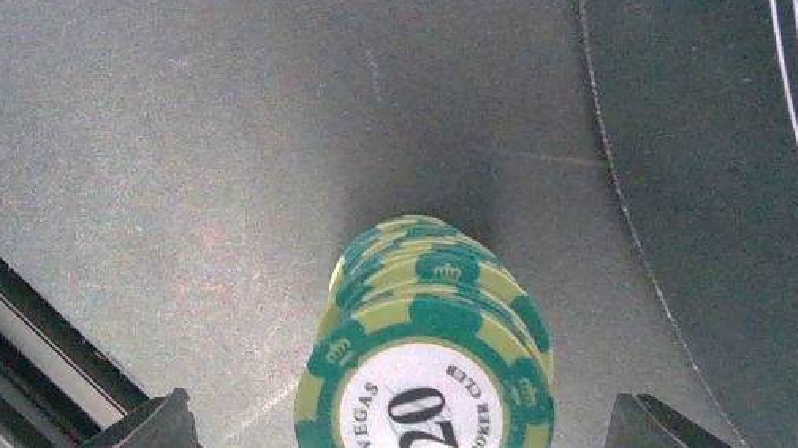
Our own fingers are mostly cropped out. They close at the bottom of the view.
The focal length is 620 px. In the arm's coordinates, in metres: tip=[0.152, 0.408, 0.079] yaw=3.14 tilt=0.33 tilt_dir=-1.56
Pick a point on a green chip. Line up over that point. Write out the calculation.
Green chip: pixel (425, 406)
Where the gripper would land: (402, 426)
Error right in the image ≈ 0.004 m
Error up in the image ≈ 0.004 m
Image right, in the arm's axes = (cos(yaw), sin(yaw)) = (cos(3.14), sin(3.14)) = (-1.000, 0.002)
Image up, in the arm's axes = (-sin(yaw), cos(yaw)) = (-0.002, -1.000)
Move = error right * image right + error up * image up = 0.004 * (-1.000, 0.002) + 0.004 * (-0.002, -1.000) = (-0.004, -0.004) m
New position = tip + move = (0.152, 0.408) + (-0.004, -0.004) = (0.148, 0.404) m
Length of the move = sqrt((-0.004)^2 + (-0.004)^2) = 0.006 m
Lined up already (within 0.02 m)? 0.006 < 0.02, so yes
